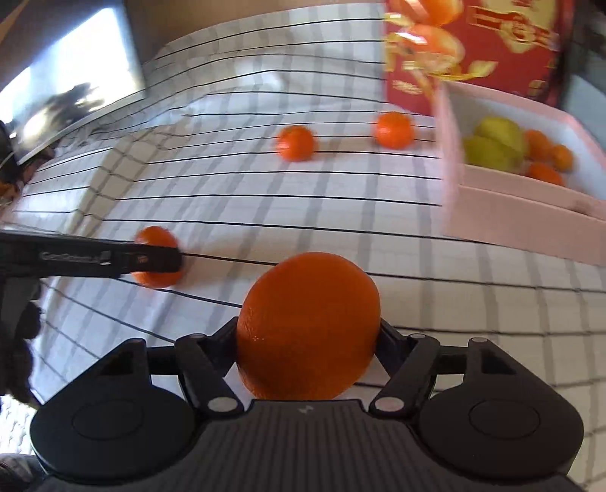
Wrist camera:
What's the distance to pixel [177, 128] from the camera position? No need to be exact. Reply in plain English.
0.41 m, roughly.
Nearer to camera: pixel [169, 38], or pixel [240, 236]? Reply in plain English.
Closer: pixel [240, 236]
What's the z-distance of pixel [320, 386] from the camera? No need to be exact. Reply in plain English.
The camera is 0.10 m from pixel [320, 386].
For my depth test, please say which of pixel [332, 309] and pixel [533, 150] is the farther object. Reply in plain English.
My answer is pixel [533, 150].
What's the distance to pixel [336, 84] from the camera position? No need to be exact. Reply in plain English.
Roughly 0.37 m.
